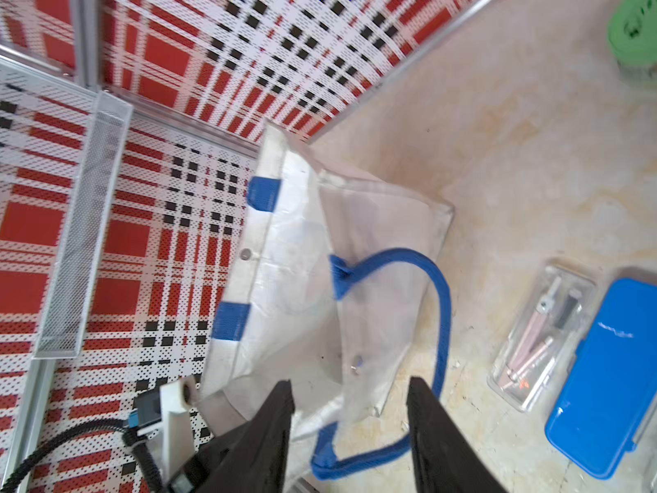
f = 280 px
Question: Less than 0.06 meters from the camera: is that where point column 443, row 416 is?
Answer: no

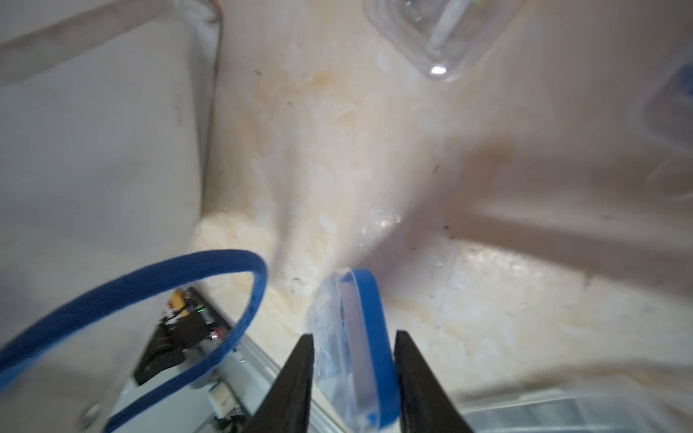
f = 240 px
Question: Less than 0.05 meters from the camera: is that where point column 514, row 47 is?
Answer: no

